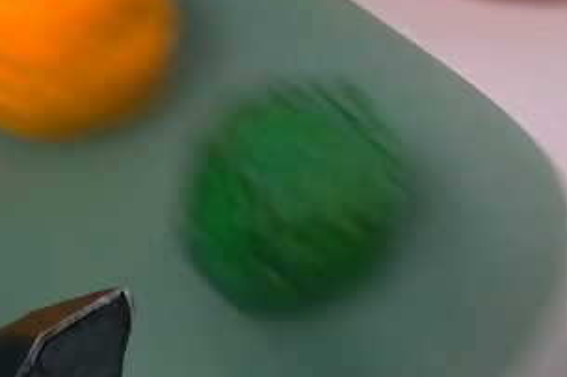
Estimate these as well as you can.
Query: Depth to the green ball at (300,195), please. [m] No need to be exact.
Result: 0.17 meters.
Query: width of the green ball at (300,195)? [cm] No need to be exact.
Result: 6 centimeters.
